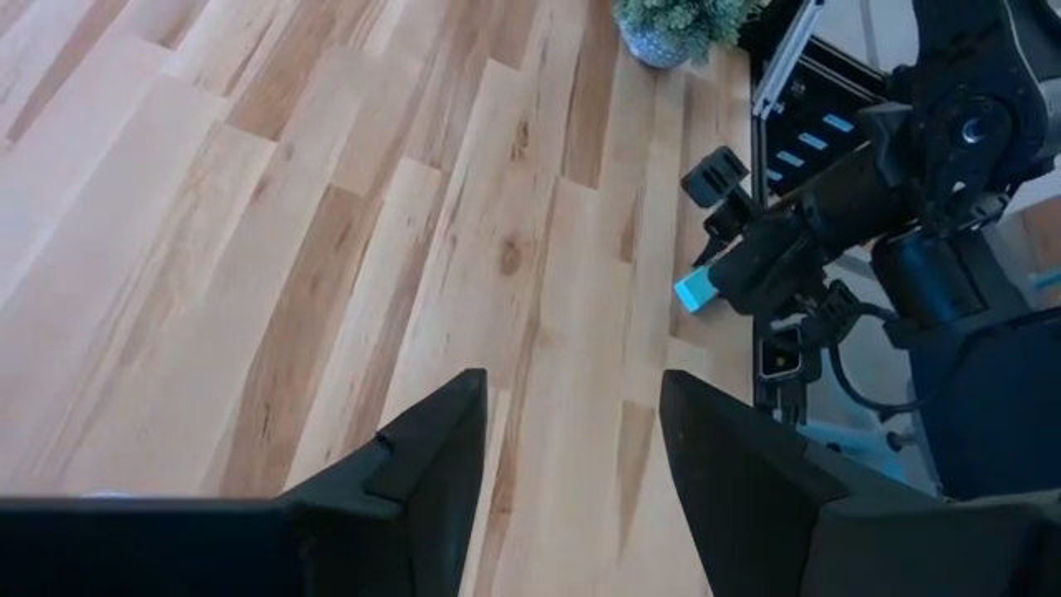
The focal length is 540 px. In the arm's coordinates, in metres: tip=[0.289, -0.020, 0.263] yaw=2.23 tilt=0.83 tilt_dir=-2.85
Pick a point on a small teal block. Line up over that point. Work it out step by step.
Small teal block: pixel (693, 289)
Spot straight below the gripper: (395, 494)
Error right in the image ≈ 0.250 m
Error up in the image ≈ 0.185 m
Image right, in the arm's axes = (cos(yaw), sin(yaw)) = (cos(2.23), sin(2.23)) = (-0.612, 0.790)
Image up, in the arm's axes = (-sin(yaw), cos(yaw)) = (-0.790, -0.612)
Move = error right × image right + error up × image up = 0.250 × (-0.612, 0.790) + 0.185 × (-0.790, -0.612) = (-0.299, 0.084) m
Target = tip + move = (0.289, -0.020) + (-0.299, 0.084) = (-0.010, 0.064) m
Length of the move = √((-0.299)² + 0.084²) = 0.311 m
Lined up before the move (within 0.02 m)? 0.311 ≥ 0.02, so no
